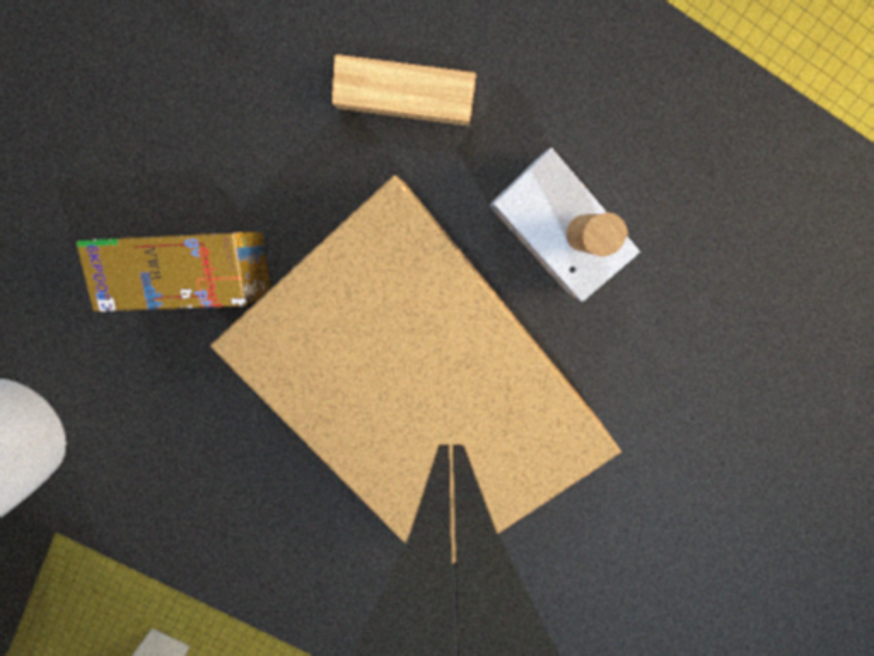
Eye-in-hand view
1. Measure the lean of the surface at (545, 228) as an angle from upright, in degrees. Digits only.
90
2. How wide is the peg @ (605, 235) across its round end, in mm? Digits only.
21
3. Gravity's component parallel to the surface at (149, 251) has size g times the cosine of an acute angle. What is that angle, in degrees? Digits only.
90
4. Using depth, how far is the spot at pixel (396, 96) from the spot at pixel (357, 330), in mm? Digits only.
136
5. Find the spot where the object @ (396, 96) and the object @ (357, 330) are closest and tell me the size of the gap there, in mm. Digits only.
37
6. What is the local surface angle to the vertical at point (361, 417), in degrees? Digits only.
90
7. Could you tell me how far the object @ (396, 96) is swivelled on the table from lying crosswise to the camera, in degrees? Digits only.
7
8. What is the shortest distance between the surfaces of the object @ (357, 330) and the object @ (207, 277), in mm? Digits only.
4
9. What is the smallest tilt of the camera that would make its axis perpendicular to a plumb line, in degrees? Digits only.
75
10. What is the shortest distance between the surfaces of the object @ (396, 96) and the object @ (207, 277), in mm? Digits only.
91
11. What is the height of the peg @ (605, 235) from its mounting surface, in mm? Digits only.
34
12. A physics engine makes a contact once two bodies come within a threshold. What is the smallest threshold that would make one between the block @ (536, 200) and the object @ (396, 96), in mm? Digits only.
43
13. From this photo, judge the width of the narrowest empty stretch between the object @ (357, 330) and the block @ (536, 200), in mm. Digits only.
32
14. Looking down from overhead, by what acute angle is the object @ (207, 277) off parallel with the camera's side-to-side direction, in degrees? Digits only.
3
